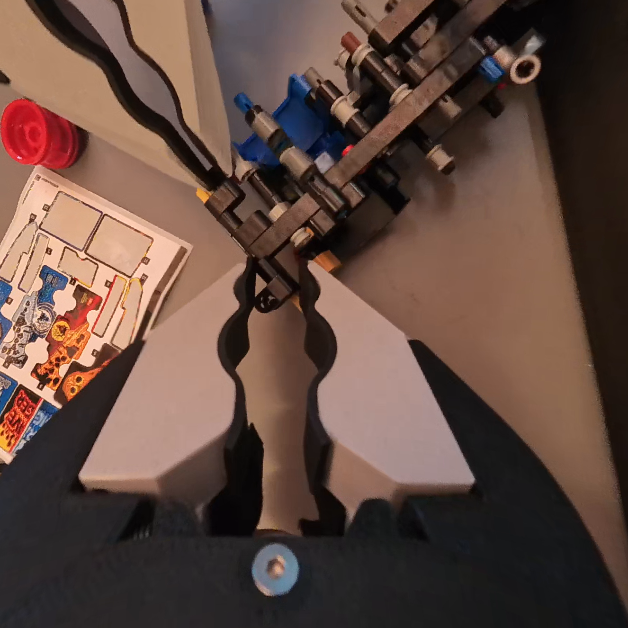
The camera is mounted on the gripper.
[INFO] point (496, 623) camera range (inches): 1.9
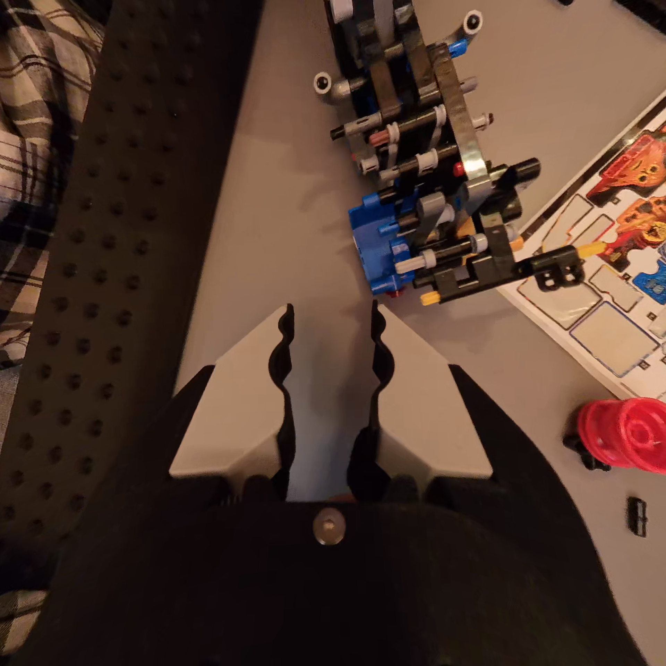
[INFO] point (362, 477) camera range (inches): 6.1
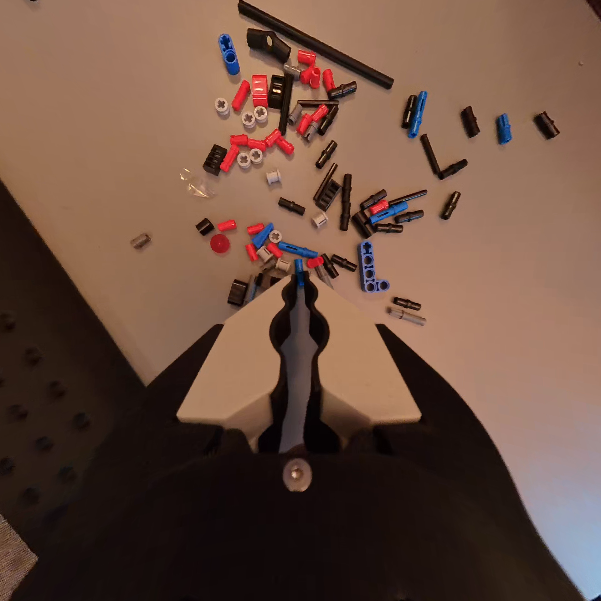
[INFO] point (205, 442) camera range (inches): 2.3
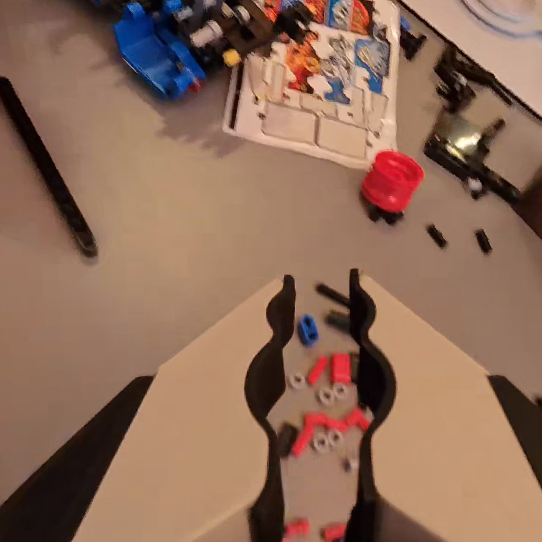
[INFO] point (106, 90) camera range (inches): 11.4
